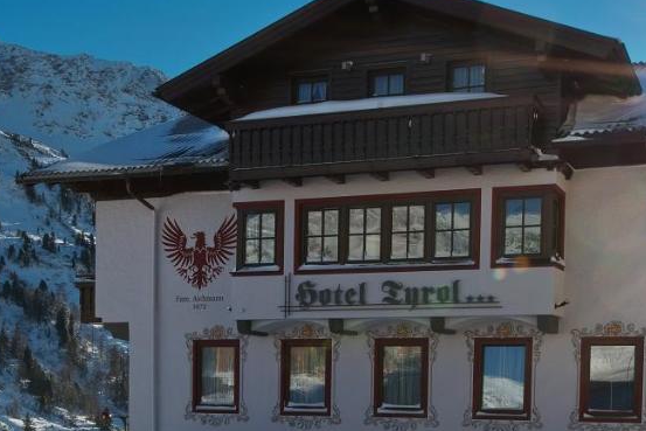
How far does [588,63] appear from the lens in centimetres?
2141

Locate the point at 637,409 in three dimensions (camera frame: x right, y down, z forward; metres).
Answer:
(5.76, 3.58, 20.76)

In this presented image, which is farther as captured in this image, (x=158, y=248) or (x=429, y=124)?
(x=158, y=248)

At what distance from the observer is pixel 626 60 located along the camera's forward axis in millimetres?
21292

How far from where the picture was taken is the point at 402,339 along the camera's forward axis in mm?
22449

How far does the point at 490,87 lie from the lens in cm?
2170

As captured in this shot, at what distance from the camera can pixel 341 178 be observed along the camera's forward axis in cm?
2223

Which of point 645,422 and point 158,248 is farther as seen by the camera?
point 158,248

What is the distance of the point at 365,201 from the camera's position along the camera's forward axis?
876 inches

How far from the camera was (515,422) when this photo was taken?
2140 cm

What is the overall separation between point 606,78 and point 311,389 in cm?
866

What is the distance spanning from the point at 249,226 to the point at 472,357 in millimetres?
5364

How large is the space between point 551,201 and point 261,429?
25.9ft

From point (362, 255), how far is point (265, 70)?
15.2ft

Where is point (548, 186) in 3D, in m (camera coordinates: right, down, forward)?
(4.12, -0.53, 20.65)

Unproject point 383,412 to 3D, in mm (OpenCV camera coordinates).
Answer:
(1216, 3994, 22335)

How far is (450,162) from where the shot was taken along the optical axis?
67.7 feet

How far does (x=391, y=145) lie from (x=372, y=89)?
83.1 inches

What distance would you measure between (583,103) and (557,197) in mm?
2761

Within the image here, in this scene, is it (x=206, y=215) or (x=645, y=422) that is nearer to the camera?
(x=645, y=422)

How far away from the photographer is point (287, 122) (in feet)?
72.3
